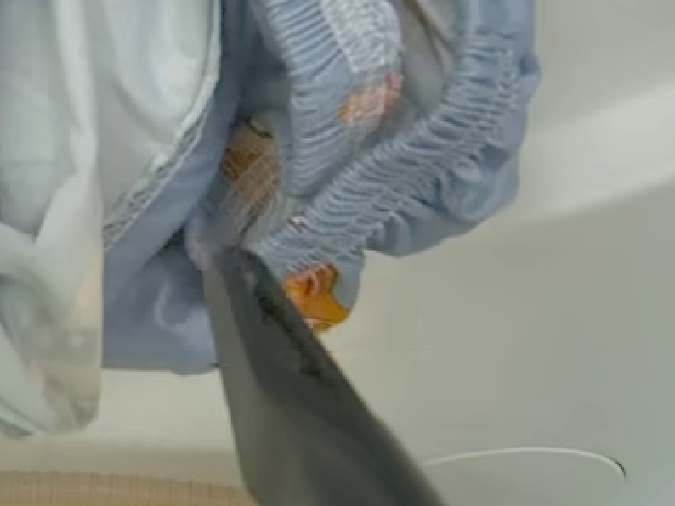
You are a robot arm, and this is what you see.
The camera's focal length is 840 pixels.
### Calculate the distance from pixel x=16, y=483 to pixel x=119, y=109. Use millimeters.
157 mm.

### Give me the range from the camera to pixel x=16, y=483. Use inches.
9.8 in.

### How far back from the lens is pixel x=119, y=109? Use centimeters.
14.0 cm.

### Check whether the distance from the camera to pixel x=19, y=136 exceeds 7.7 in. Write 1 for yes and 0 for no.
0

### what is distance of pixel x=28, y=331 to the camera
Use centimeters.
13.4 cm.

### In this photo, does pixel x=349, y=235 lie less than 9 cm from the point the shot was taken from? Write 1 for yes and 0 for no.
0

